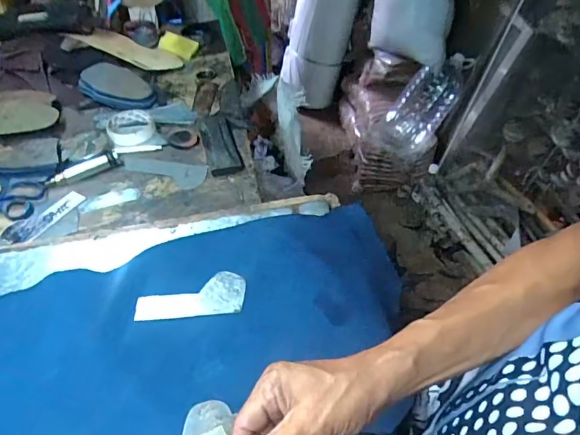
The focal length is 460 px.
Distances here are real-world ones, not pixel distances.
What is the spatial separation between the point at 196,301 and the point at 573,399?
42.1 centimetres

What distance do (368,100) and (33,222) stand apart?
64.25 inches

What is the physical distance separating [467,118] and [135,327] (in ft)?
5.355

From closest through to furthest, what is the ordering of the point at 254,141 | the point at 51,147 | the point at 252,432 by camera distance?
the point at 252,432 < the point at 51,147 < the point at 254,141

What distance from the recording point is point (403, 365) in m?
0.343

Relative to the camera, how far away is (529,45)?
155.7 cm

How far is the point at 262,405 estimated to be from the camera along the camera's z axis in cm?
33.9

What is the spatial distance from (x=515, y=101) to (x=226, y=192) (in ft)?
4.657

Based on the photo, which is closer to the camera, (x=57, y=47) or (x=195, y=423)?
(x=195, y=423)

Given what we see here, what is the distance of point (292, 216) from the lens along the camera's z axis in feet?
2.099

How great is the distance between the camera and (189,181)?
0.765 m

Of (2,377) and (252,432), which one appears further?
(2,377)

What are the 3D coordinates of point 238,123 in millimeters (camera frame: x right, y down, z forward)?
(-98, -180, 875)

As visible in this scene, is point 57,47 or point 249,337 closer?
point 249,337

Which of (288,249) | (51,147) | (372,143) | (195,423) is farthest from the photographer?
(372,143)

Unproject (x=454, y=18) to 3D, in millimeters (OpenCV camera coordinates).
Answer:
(711, -861, 1976)

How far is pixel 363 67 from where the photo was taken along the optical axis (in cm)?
201.7

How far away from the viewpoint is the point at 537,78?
1621 mm

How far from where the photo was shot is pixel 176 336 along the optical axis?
1.796 ft

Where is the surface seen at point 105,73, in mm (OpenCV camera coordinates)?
(-399, -311, 986)

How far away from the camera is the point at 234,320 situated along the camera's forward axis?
552 millimetres

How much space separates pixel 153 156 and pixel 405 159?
50.09 inches

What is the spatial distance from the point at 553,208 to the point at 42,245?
1670 mm
